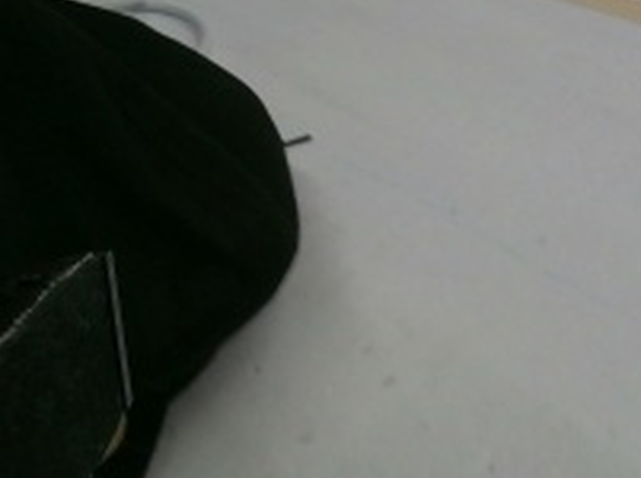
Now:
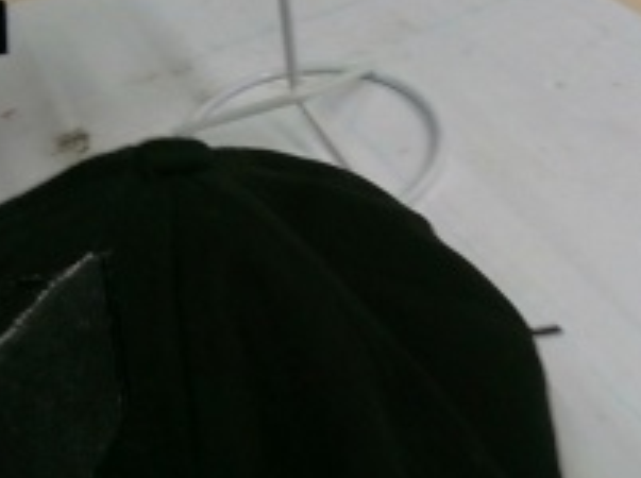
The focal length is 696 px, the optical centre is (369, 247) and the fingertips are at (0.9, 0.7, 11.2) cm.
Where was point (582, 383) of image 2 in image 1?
[327, 165]
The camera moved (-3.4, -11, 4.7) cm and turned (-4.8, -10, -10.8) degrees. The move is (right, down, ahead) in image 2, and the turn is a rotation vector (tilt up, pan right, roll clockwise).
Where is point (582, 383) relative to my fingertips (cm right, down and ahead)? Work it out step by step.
Match in image 1: (327, 165)
Lens distortion: small
With the camera's turn undone = (327, 165) rotated by (4.8, 10, 10.8) degrees = (471, 110)
Parallax in y = 110 − 383 = -273 px
Pixels from centre = 110 − 247 = -137 px
Depth = (focal length × move down − pixels from centre × move ahead) ÷ parallax = (696 × (-11) − (-137) × 4.7) ÷ (-273) = (-7656 − (-643.9)) ÷ (-273) = -7012.1 ÷ (-273) = 25.7 cm
Right of the camera = (x − centre x) × depth ÷ focal length = (582 − 369) × 25.7 ÷ 696 = 7.9 cm
Down from the camera = (y − centre y) × depth ÷ focal length = (383 − 247) × 25.7 ÷ 696 = 5.0 cm
Offset = (right, down, depth) − fingertips = (7.9, 5.0, 25.7) − (0.9, 0.7, 11.2) = (7.0, 4.3, 14.5) cm
Between the fingers? no
